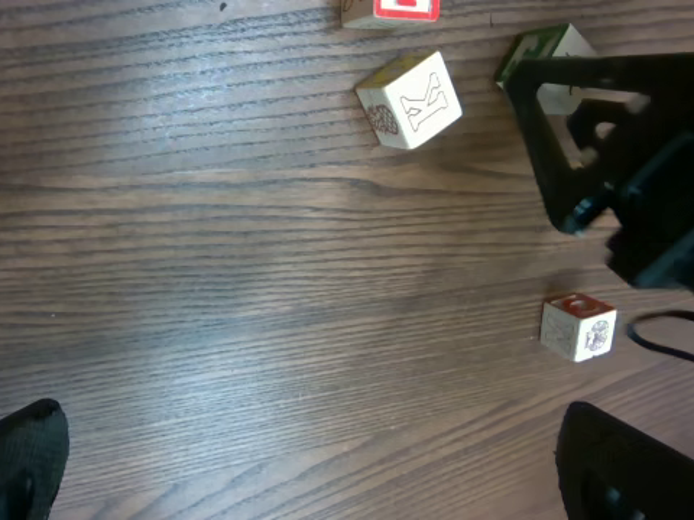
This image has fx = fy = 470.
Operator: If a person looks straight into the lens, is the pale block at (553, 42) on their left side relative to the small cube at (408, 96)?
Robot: Yes
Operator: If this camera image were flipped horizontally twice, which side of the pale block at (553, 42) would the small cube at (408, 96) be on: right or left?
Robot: Left
